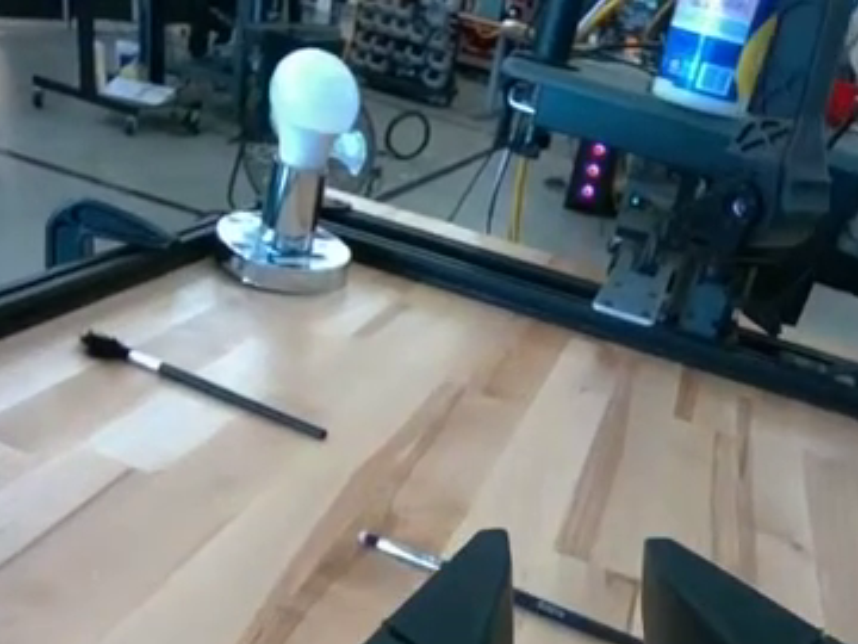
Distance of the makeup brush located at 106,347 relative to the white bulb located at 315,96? 21.3cm
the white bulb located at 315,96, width 5.8cm
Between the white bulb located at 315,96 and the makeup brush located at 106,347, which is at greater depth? The white bulb
